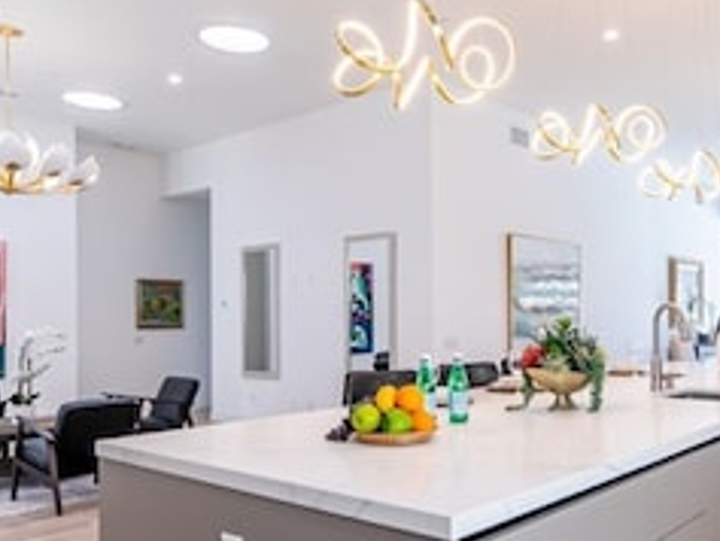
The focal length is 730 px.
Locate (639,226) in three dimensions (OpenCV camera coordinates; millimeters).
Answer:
(3814, -566, 9297)

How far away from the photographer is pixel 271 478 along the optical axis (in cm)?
157

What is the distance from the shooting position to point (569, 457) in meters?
1.68

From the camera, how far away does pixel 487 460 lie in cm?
171

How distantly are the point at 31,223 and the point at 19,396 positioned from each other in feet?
8.92

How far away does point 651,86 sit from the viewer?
6727 mm

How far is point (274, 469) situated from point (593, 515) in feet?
2.38

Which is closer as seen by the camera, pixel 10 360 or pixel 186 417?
pixel 186 417

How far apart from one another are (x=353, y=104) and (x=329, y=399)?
9.76 feet

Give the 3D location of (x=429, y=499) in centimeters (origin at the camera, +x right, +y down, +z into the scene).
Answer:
(14, 43, 132)

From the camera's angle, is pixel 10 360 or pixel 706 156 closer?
pixel 706 156

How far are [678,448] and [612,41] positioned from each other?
4.59 m

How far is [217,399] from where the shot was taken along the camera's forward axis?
8890 millimetres

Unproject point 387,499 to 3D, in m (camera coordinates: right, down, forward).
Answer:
(0.07, 0.43, 1.34)

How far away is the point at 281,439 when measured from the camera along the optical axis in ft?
6.98

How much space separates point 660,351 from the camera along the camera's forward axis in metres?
3.07

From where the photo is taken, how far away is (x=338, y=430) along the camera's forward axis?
6.97 feet

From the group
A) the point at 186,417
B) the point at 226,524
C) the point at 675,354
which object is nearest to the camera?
the point at 226,524

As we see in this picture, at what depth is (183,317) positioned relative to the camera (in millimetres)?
10418

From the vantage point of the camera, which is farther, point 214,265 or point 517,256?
point 214,265

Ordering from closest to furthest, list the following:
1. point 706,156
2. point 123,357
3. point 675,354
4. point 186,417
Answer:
point 706,156 < point 186,417 < point 675,354 < point 123,357

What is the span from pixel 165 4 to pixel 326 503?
4.68 m

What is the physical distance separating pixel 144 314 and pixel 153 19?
5.10 meters
